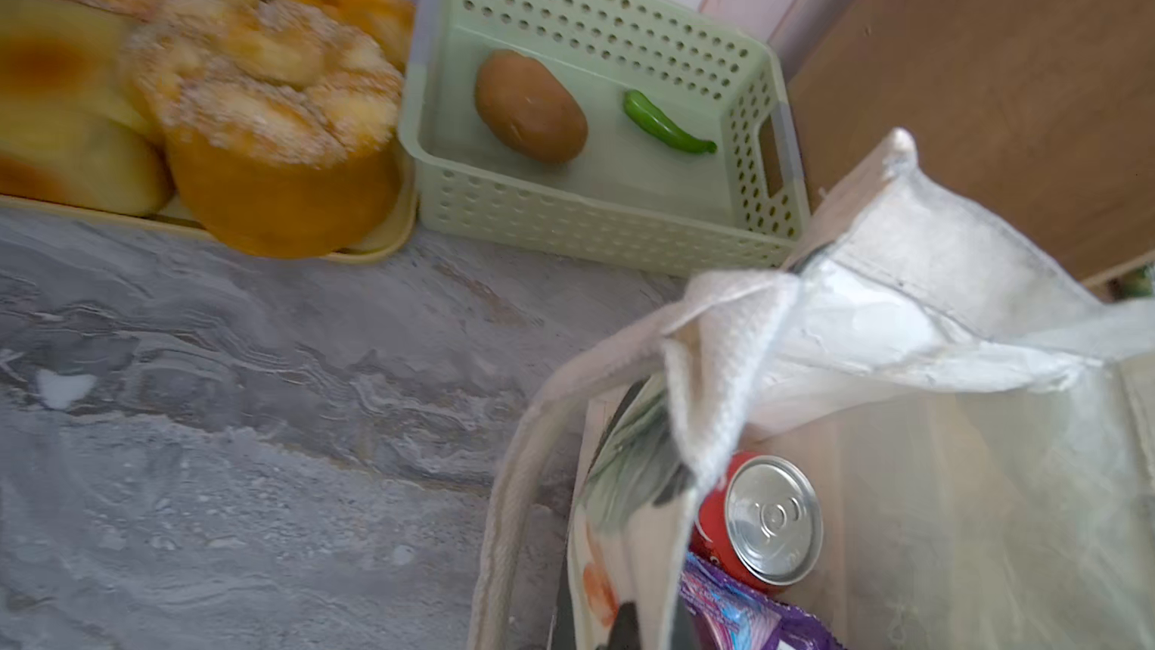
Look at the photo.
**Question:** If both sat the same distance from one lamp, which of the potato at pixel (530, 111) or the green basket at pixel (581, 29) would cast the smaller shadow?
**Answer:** The potato

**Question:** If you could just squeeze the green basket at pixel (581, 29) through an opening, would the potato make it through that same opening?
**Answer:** Yes

